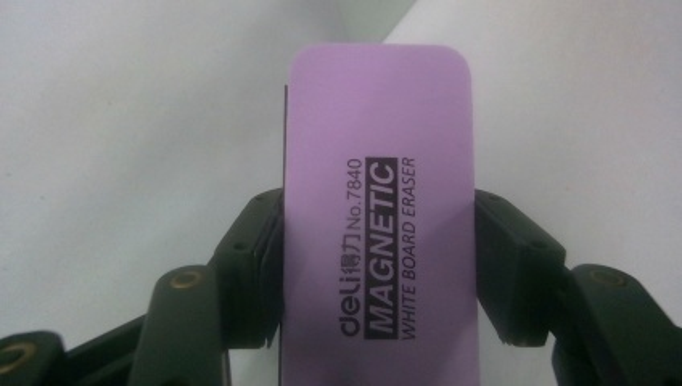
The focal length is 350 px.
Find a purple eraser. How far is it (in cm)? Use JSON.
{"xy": [380, 330], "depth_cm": 7.7}
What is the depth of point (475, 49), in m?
0.160
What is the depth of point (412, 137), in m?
0.082
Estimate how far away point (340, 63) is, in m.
0.083
